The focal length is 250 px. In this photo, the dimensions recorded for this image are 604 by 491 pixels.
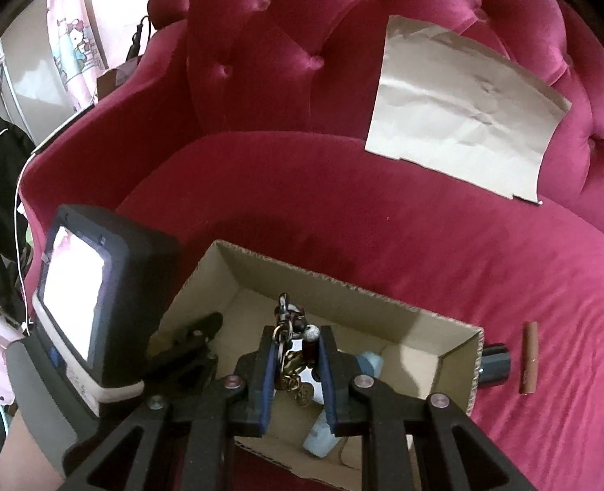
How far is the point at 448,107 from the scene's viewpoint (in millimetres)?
297

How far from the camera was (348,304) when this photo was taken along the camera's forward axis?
0.579ft

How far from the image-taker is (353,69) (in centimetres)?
33.3

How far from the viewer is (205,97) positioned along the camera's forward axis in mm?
458

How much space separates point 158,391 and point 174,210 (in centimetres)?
29.4

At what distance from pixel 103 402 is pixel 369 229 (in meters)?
0.273

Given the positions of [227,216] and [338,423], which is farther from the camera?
[227,216]

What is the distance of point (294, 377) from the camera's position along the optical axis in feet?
0.351

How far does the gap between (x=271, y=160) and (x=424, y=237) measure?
0.833 ft

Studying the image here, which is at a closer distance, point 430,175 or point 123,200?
point 430,175

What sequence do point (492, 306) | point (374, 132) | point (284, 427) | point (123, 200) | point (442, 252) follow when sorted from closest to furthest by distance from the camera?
point (284, 427), point (492, 306), point (442, 252), point (374, 132), point (123, 200)

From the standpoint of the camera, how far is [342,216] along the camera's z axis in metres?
0.288

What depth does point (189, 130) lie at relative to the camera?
49.2cm

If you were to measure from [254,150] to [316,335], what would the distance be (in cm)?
37.7

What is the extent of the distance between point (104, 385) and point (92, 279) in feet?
0.131

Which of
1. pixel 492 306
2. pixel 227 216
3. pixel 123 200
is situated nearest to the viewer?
pixel 492 306

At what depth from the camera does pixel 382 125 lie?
34.7cm

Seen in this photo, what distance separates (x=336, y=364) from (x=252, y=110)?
496 millimetres

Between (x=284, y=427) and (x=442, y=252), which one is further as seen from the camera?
(x=442, y=252)

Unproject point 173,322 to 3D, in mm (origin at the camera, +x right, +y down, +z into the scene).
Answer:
(-99, 58, 169)

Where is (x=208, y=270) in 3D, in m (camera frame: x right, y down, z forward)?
(-0.077, 0.019, 0.196)

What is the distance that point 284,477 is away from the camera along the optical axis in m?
0.134

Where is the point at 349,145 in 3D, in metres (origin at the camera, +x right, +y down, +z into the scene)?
(0.077, -0.164, 0.382)
